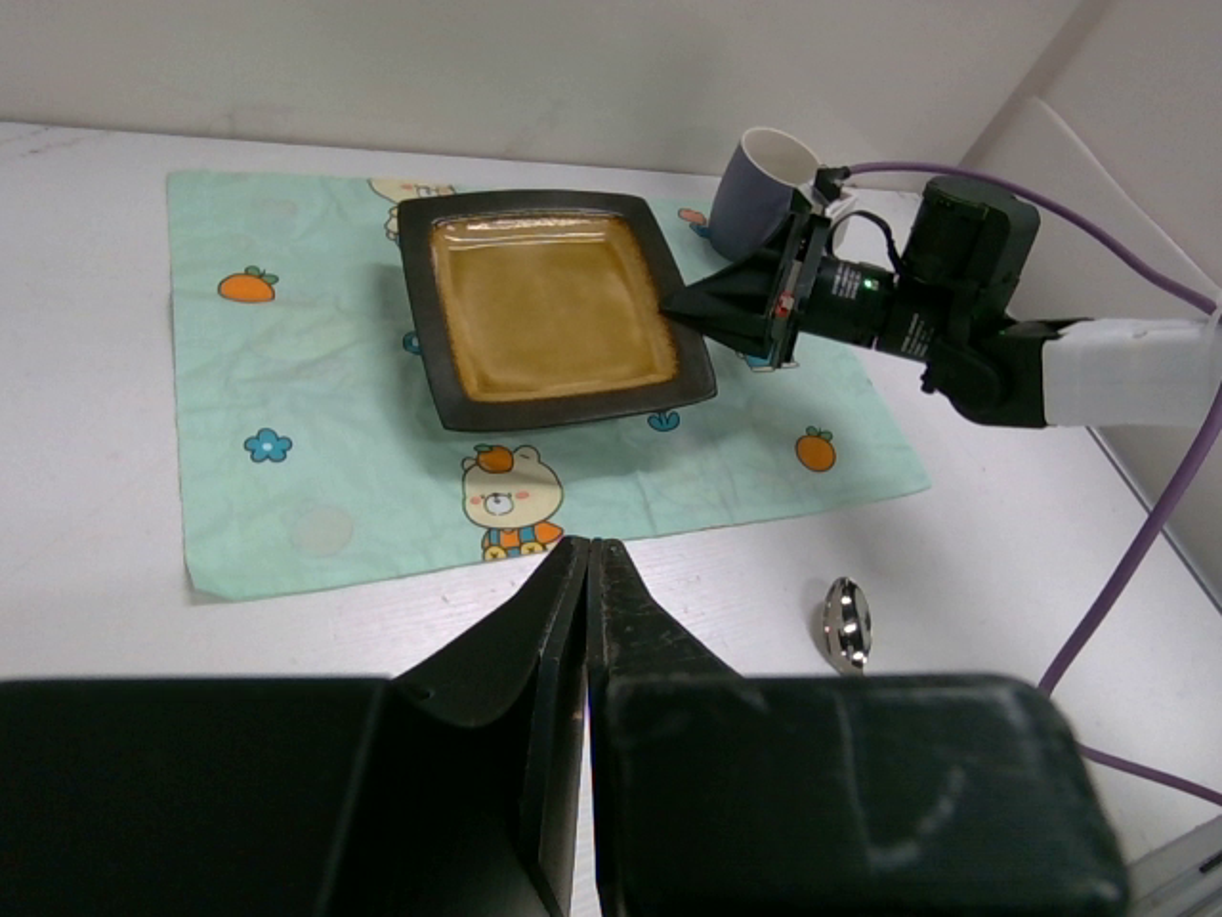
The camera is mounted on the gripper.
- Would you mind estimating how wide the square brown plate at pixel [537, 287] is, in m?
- Around 0.196 metres across.
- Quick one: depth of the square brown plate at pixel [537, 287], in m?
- Estimated at 0.534 metres.
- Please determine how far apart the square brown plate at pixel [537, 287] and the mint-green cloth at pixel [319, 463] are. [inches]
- Straight line: 7.6 inches.
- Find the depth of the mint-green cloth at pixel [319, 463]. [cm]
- It's roughly 46.6 centimetres from the lens.
